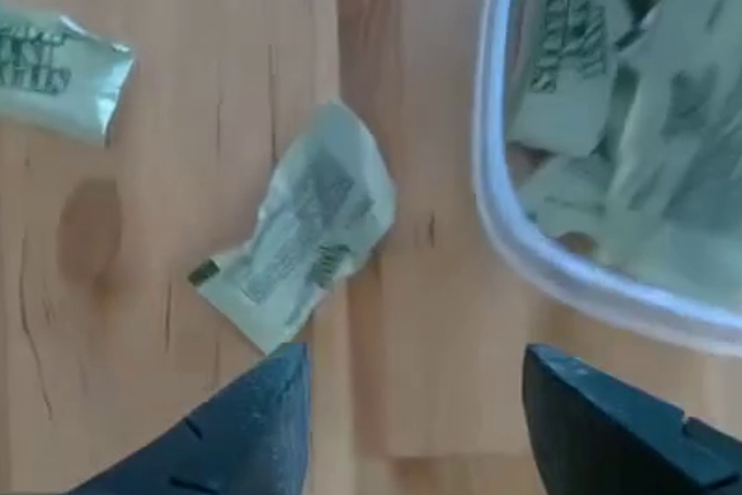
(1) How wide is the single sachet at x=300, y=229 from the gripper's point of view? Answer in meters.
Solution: 0.029 meters
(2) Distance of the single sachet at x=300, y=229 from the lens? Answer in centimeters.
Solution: 15.1 centimeters
